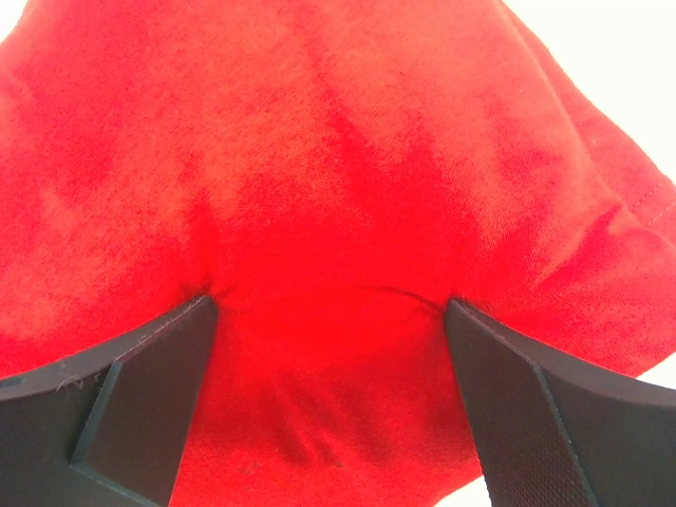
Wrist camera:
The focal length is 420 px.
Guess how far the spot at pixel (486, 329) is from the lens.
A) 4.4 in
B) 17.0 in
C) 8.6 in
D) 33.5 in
A
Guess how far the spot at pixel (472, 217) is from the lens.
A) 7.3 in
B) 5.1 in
B
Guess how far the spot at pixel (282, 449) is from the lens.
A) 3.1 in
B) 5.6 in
B
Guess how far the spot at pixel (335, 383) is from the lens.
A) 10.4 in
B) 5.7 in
B
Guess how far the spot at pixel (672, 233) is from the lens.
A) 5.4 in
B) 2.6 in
A
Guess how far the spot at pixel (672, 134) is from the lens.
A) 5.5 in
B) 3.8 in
A
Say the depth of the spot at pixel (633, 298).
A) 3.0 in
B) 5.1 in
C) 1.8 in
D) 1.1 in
B
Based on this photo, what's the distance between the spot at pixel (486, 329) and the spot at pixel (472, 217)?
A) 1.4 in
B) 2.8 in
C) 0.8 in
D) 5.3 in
A
